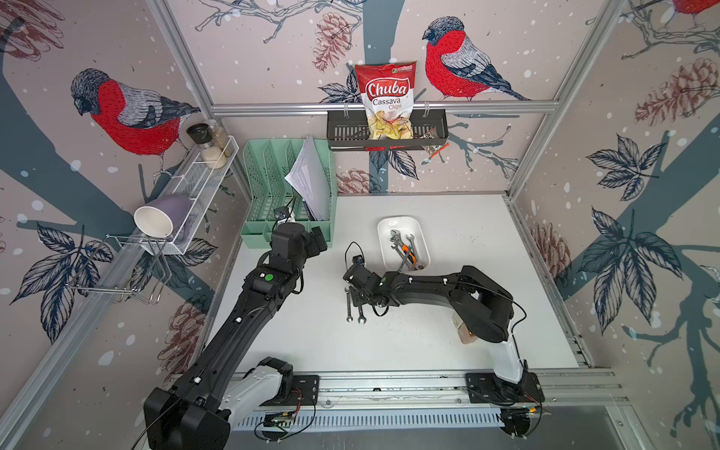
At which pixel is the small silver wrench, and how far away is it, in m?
(349, 318), 0.877 m
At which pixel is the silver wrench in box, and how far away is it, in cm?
(405, 257), 101.4 cm
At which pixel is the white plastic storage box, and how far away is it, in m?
(404, 246), 1.039 m
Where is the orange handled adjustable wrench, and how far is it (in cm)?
(395, 237), 107.0 cm
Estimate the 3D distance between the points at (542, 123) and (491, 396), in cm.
92.6
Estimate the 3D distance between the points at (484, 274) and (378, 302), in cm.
26.3
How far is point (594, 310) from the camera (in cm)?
83.5
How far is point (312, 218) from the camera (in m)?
1.040
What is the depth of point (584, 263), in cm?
86.6
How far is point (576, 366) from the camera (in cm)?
78.9
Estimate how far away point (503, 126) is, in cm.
105.7
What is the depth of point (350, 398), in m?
0.739
